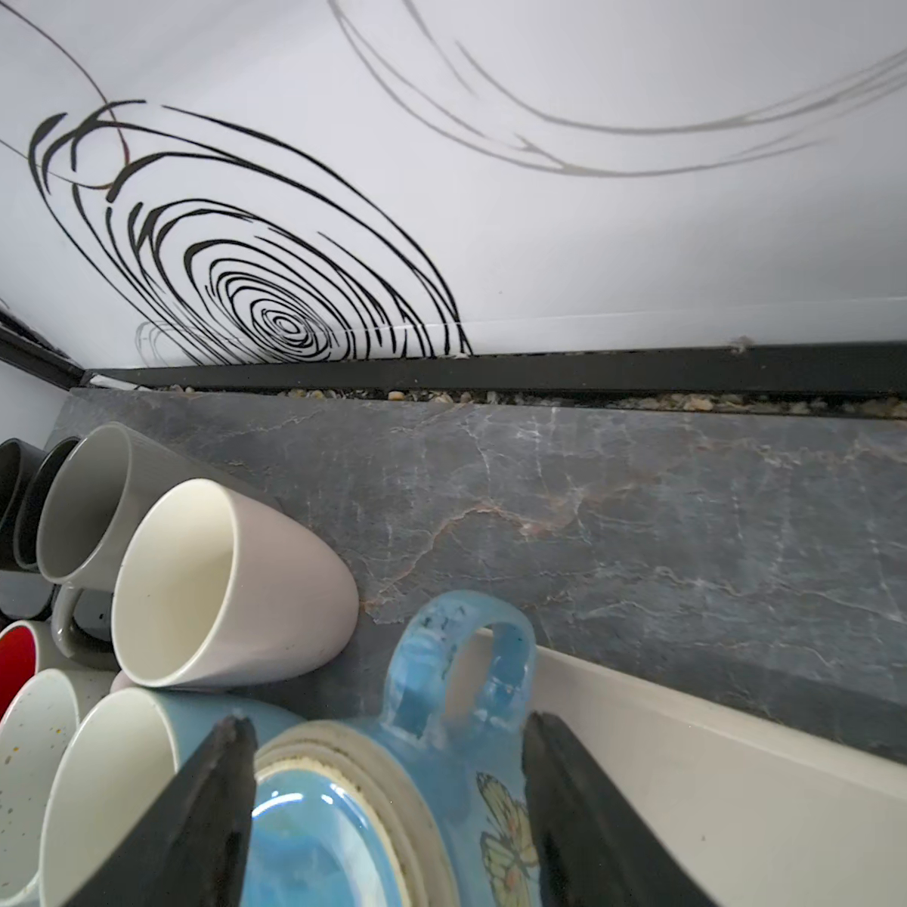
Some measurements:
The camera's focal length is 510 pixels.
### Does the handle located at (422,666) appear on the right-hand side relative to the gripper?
yes

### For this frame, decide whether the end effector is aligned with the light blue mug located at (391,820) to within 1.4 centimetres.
no

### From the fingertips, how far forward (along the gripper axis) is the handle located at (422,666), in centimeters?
4.1

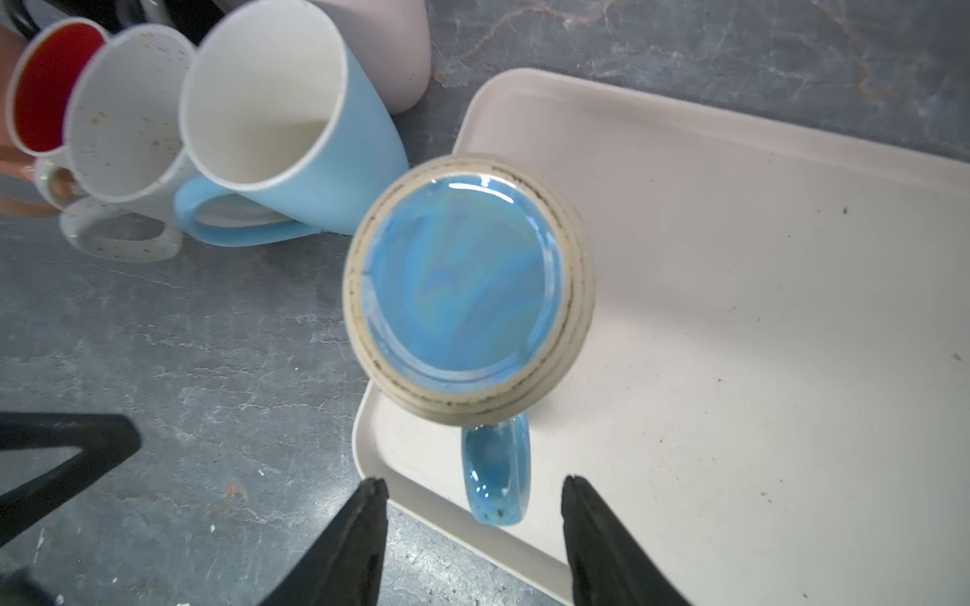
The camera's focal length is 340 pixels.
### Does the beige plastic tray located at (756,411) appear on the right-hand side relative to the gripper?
yes

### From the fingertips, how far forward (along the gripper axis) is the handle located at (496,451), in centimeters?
2.1

